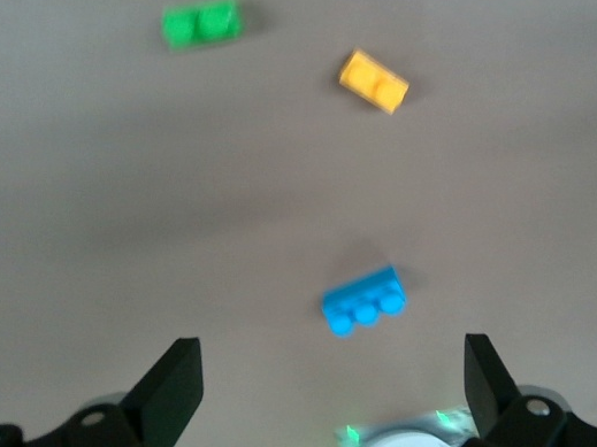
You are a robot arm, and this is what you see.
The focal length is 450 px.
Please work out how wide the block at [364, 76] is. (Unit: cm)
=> 3.6 cm.
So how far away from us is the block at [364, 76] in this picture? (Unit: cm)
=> 42.8 cm.
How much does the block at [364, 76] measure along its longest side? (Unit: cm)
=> 6.5 cm.
